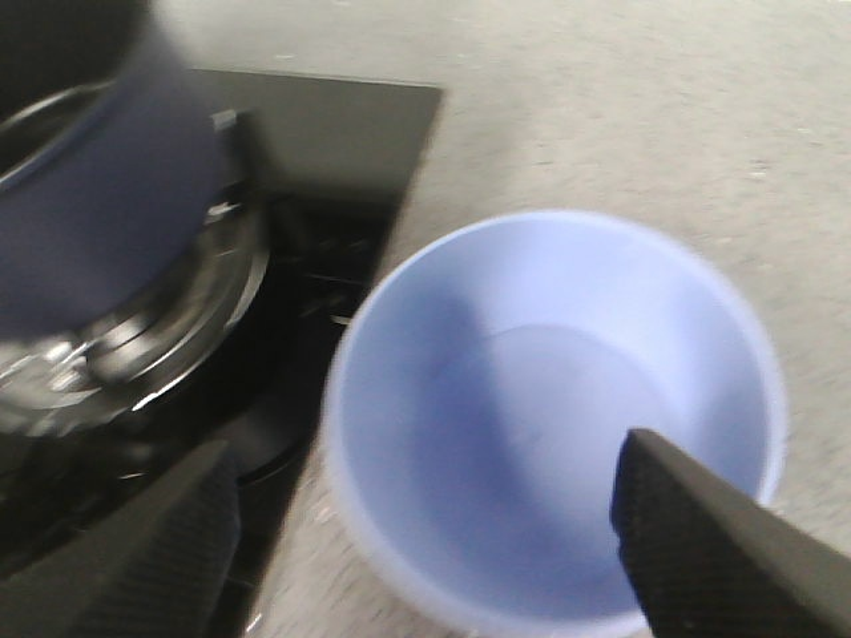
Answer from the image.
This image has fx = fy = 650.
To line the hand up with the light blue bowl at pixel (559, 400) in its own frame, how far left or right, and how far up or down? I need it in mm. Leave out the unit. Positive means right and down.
(57, 68)
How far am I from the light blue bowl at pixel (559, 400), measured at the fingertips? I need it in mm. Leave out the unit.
175
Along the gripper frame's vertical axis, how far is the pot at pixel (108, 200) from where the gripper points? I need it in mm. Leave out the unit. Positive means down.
-23
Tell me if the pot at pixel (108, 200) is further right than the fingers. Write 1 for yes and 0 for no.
0
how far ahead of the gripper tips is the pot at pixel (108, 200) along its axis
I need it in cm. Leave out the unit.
13.9
